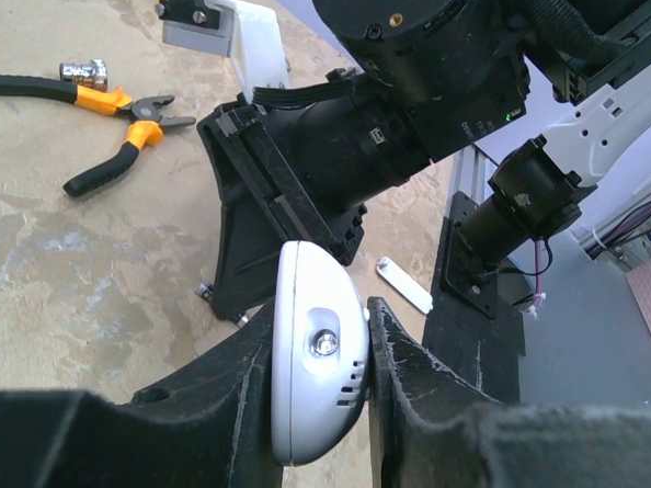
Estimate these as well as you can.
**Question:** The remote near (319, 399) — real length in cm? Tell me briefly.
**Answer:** The longest side of the remote near (319, 399) is approximately 4.1 centimeters.

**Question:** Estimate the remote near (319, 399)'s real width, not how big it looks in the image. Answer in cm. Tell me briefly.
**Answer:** The real-world width of the remote near (319, 399) is close to 1.9 centimeters.

